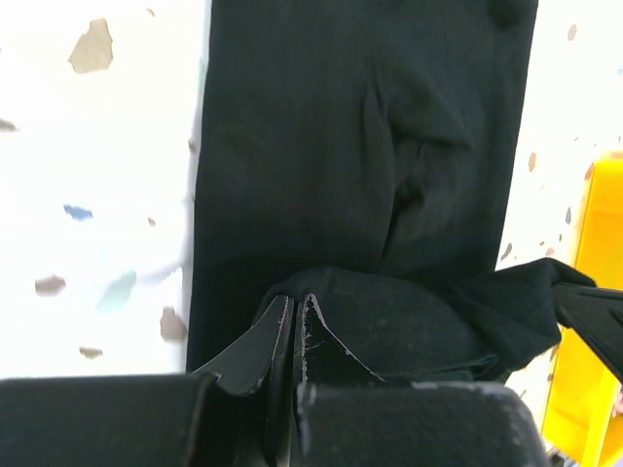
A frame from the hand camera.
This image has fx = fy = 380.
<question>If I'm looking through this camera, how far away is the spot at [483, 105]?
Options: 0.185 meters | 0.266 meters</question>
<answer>0.266 meters</answer>
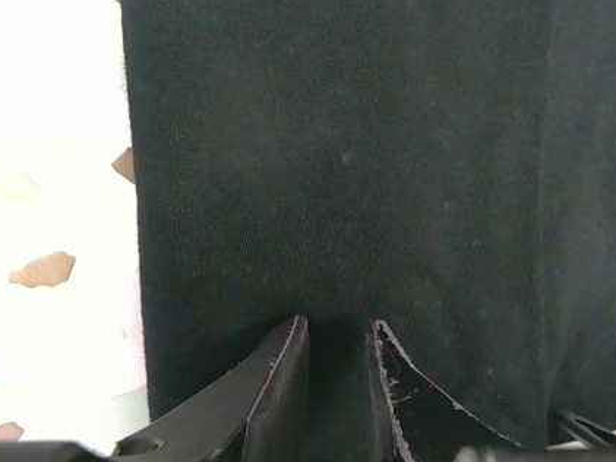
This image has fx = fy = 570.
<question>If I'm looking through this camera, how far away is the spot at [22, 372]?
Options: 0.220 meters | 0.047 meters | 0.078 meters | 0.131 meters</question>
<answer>0.131 meters</answer>
